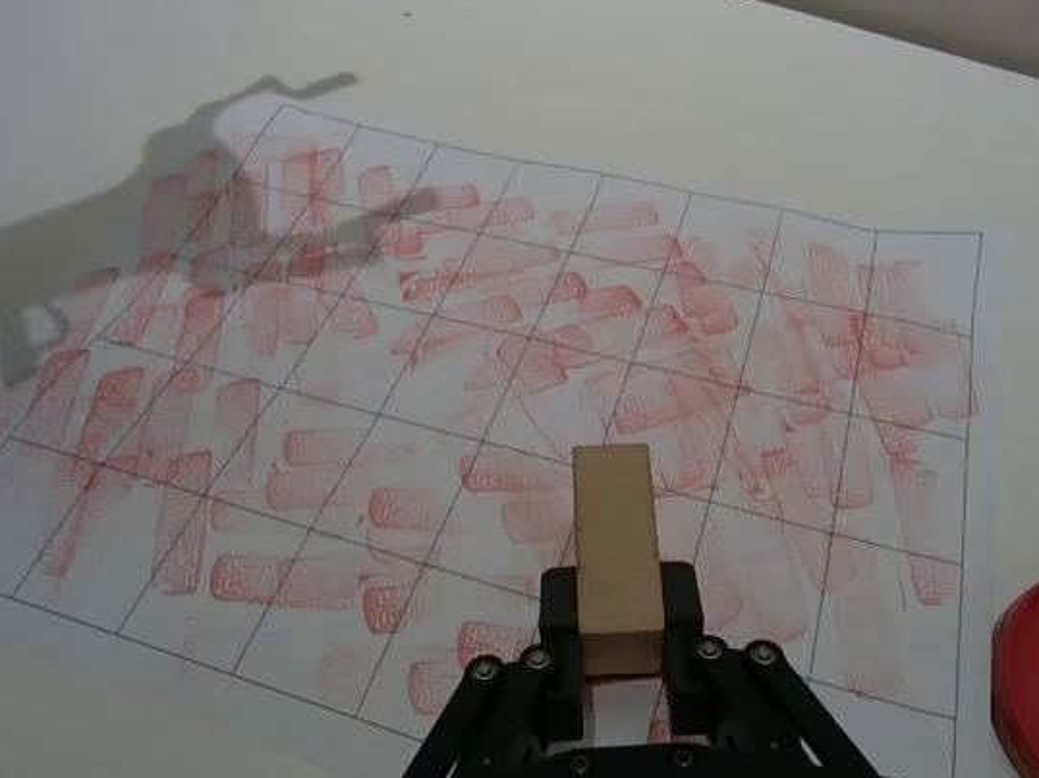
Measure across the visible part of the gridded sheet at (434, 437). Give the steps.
True size ~ 27.7 cm
Edge pixels: (39, 364), (962, 536)
Size in the image = sqrt((962 - 39)**2 + (536 - 364)**2) = 939 px
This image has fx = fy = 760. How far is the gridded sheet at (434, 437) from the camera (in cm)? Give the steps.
Depth = focal length * true size / size in the image = 760 * 27.7 / 939 = 22.4 cm
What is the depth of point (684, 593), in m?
0.159
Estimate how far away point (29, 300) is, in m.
0.249
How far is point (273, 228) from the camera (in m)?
0.268
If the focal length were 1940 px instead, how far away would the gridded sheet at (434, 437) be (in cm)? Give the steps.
Depth = focal length * true size / size in the image = 1940 * 27.7 / 939 = 57.2 cm
